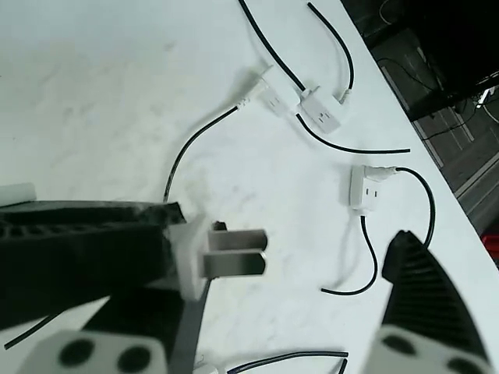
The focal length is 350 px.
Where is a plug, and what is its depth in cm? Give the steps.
Location: (321, 105)
Opposite edges: (305, 91), (340, 125)
Apparent size = sqrt((340 - 305)^2 + (125 - 91)^2) = 49 px
Actual size: about 5.4 cm
Depth = focal length * actual size / apparent size = 350 * 5.4 / 49 = 38.6 cm
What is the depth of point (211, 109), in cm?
36.6
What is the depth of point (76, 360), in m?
0.070
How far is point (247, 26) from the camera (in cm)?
40.4
